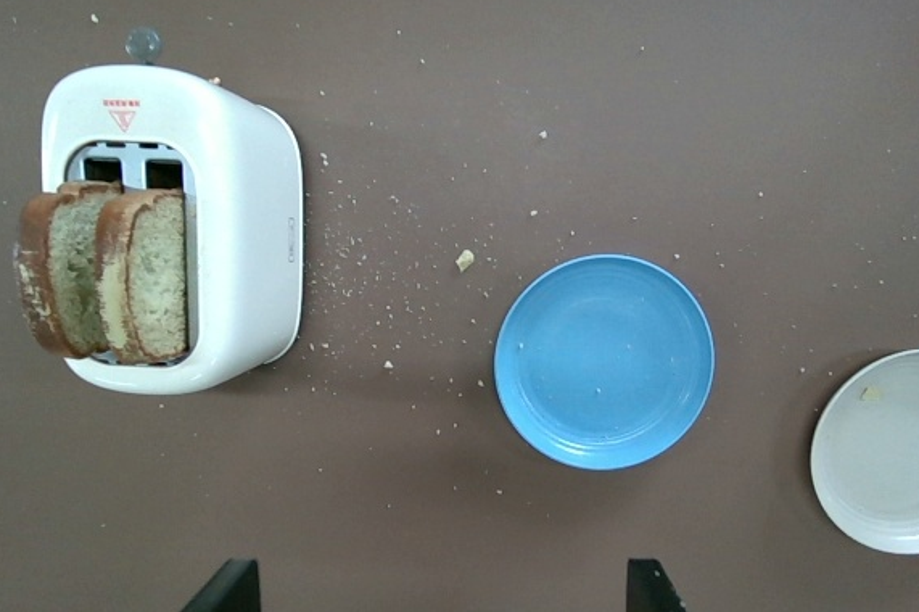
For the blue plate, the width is 0.197 m.
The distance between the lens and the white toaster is 0.405 m.
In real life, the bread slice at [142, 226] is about 0.105 m long.
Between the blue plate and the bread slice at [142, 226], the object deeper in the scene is the blue plate.
